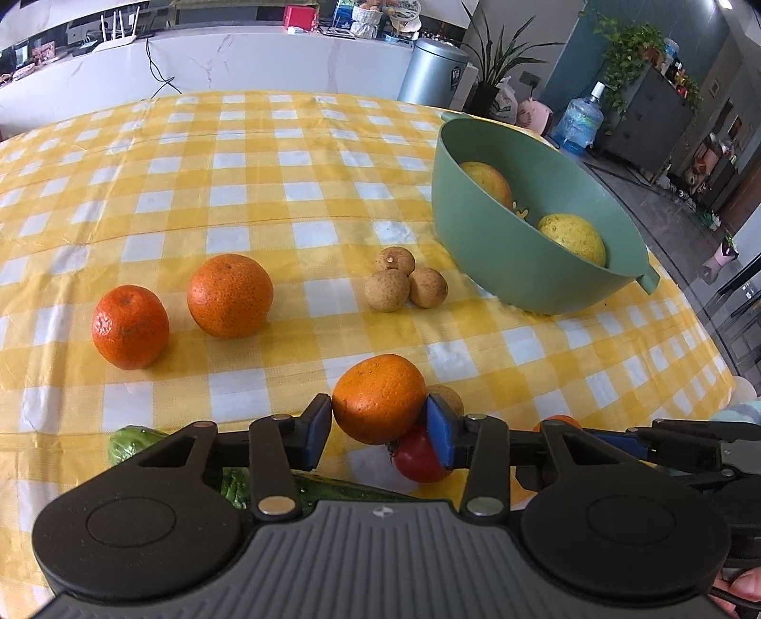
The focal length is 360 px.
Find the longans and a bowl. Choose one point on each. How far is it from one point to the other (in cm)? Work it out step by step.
Longans: at (387, 291), depth ≈ 21.1 cm
Bowl: at (500, 247), depth ≈ 20.6 cm
Gap in the image plane ≈ 7.4 cm
Depth gap = 21.1 − 20.6 = 0.5 cm
Straight-line distance = √(gap in the image plane² + depth gap²) = √(7.4² + 0.5²) = 7.4 cm
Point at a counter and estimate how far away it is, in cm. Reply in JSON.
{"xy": [295, 199], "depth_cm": 26.9}
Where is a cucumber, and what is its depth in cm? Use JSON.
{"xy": [138, 441], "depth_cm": 11.3}
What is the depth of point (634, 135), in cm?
204.5
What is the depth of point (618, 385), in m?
0.243
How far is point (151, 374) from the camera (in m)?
0.159
